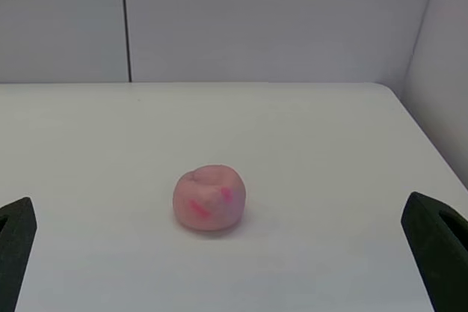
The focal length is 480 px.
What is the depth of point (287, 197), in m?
0.458
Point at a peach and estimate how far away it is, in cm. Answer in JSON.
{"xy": [209, 196], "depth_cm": 39.1}
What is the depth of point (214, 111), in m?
0.600
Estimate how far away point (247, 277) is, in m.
0.379
